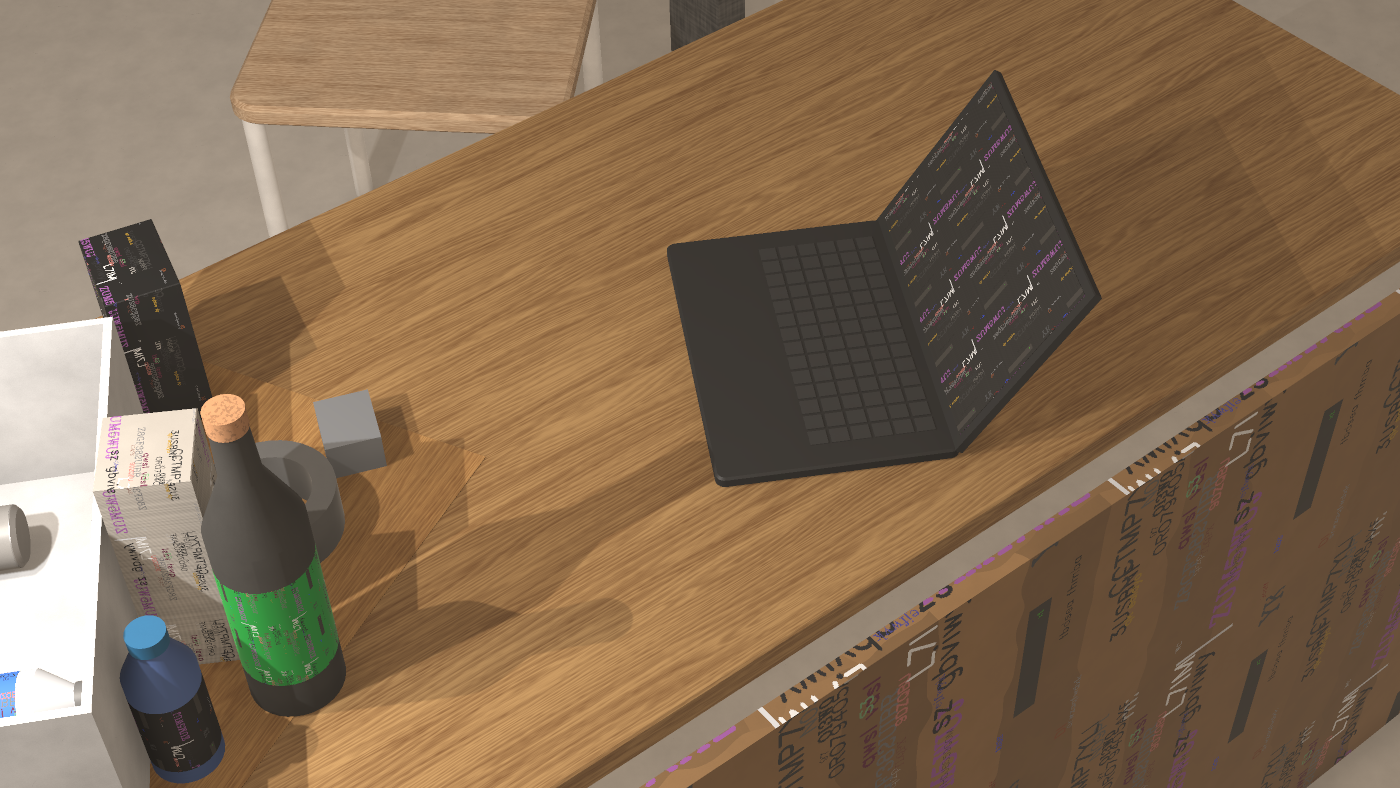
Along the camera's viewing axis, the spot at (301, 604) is 1.42m out.
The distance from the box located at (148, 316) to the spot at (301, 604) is 0.35m.
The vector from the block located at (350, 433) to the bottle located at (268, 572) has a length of 0.30m.
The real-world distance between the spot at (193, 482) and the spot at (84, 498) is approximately 0.31m.
